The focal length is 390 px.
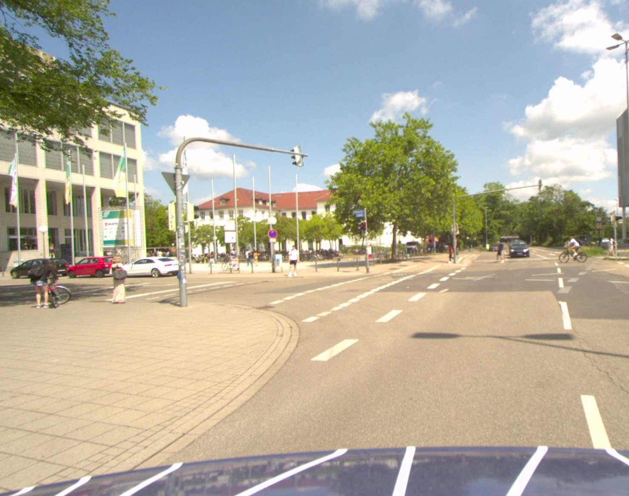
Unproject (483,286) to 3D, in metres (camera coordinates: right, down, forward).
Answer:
(6.45, 1.47, 13.72)

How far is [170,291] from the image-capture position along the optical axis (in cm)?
1931

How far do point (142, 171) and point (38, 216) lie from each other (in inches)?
514

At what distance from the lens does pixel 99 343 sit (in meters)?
8.62

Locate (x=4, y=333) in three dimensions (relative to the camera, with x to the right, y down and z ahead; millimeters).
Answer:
(-6439, 1893, 10448)

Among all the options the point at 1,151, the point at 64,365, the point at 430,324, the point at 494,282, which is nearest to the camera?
the point at 64,365

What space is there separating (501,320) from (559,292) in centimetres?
474

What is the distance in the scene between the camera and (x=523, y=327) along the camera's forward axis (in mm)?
6765

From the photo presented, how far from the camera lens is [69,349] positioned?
829 cm

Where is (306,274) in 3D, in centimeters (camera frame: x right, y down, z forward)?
(-20, 174, 2635)

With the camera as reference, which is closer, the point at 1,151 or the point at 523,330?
the point at 523,330

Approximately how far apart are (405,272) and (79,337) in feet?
57.2

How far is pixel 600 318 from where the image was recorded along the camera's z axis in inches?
266

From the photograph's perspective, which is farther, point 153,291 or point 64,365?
point 153,291

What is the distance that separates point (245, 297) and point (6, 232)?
4320 cm

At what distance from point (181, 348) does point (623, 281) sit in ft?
46.9

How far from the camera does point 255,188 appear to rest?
48.5 m

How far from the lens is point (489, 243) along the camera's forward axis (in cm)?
7239

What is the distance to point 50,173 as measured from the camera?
4666 cm

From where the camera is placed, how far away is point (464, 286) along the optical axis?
46.1ft

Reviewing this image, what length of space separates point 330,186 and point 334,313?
24100 millimetres

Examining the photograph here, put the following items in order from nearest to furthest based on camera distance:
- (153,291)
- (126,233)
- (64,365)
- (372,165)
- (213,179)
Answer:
(64,365) → (153,291) → (372,165) → (126,233) → (213,179)

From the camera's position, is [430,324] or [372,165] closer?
[430,324]
